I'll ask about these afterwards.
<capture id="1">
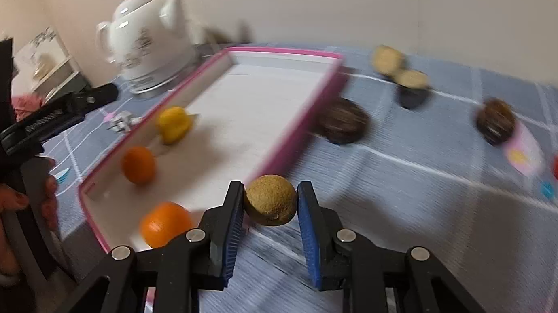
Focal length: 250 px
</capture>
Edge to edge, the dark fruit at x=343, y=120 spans 4.4 centimetres.
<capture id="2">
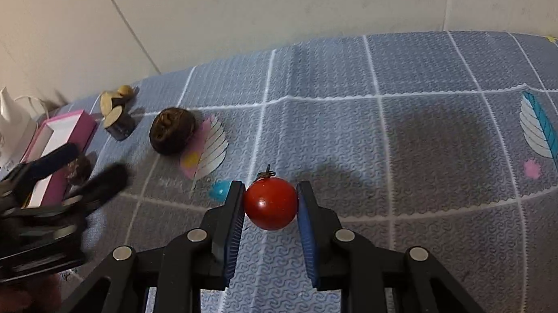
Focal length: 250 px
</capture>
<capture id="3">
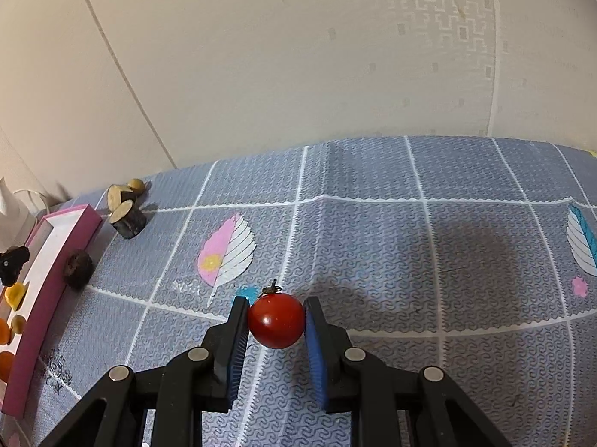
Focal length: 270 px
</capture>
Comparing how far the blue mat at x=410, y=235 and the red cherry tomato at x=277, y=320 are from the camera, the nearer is the red cherry tomato.
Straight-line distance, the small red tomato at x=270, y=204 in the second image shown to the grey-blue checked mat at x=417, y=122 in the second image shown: 14.0 centimetres.
